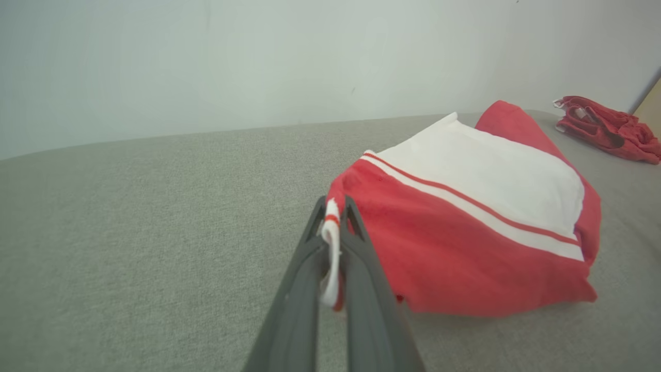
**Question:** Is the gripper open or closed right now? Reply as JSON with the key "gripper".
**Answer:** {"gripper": "closed"}

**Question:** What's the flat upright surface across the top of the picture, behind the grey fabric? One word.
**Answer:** Wall

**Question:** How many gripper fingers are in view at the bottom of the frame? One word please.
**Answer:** Two

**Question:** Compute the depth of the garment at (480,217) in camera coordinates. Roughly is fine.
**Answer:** 15 centimetres.

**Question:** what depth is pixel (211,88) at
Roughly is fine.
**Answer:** 47 centimetres.

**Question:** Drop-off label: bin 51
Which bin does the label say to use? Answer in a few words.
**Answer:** Bin 51

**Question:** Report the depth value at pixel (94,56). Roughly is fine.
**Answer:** 38 centimetres.

